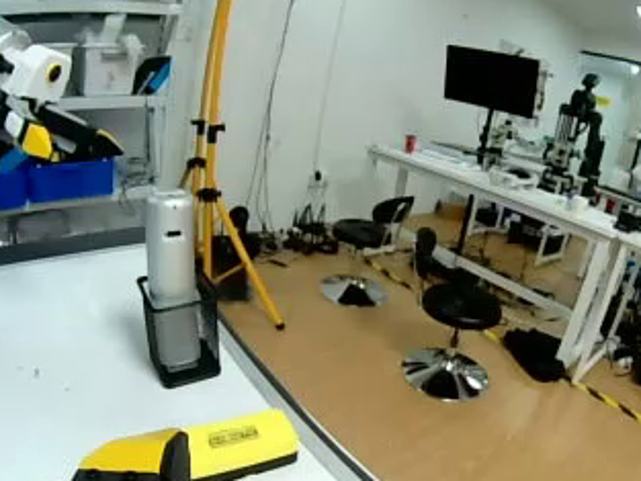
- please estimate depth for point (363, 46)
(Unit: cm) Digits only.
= 293.9
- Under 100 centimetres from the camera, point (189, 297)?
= Yes
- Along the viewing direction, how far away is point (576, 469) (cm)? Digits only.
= 117.2
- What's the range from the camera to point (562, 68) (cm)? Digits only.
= 455.2
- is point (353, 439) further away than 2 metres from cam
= No
